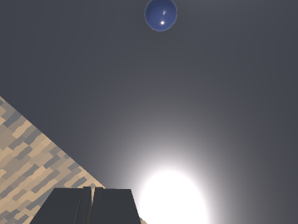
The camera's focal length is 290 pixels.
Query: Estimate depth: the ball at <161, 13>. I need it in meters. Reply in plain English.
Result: Along the camera's viewing axis, the ball at <161, 13> is 0.347 m out.
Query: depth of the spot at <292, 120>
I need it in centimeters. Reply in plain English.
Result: From the lens, the spot at <292, 120> is about 46.2 cm away.
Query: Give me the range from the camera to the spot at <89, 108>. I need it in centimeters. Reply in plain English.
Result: From the viewpoint of this photo, the spot at <89, 108> is 42.9 cm away.
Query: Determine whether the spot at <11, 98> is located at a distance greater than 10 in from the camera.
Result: yes
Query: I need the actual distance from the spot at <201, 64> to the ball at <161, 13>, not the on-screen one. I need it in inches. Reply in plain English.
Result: The spot at <201, 64> and the ball at <161, 13> are 4.0 in apart.
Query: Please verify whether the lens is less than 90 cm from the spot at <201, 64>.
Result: yes
